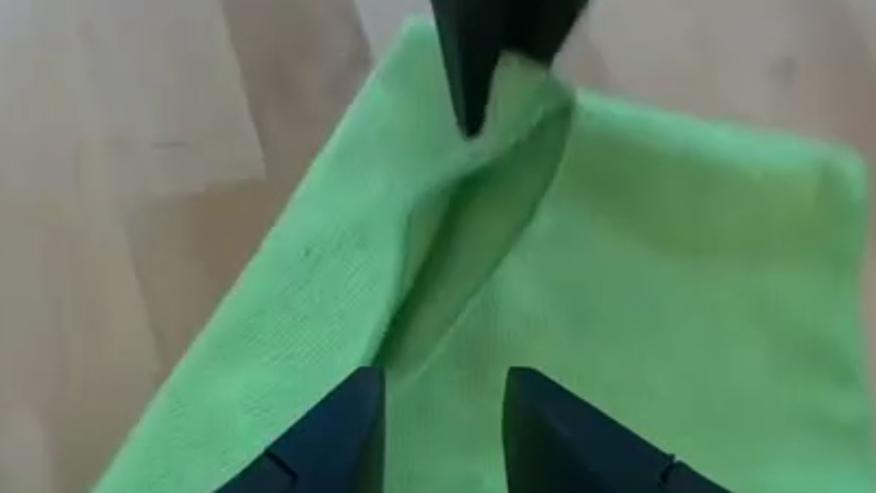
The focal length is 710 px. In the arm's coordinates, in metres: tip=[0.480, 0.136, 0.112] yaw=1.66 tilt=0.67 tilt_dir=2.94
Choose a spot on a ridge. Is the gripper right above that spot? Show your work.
Ridge: pixel (500, 138)
Spot straight below the gripper: (340, 443)
Gap right in the image ≈ 0.030 m
Gap up in the image ≈ 0.073 m
Image right, in the arm's axes = (cos(yaw), sin(yaw)) = (cos(1.66), sin(1.66)) = (-0.089, 0.996)
Image up, in the arm's axes = (-sin(yaw), cos(yaw)) = (-0.996, -0.089)
Move = gap right · image right + gap up · image up = 0.030 · (-0.089, 0.996) + 0.073 · (-0.996, -0.089) = (-0.075, 0.023) m
Goal = tip + move = (0.480, 0.136) + (-0.075, 0.023) = (0.405, 0.159) m
Distance to move = √((-0.075)² + 0.023²) = 0.078 m
Lined up (within 0.02 m)? 0.078 ≥ 0.02, so no
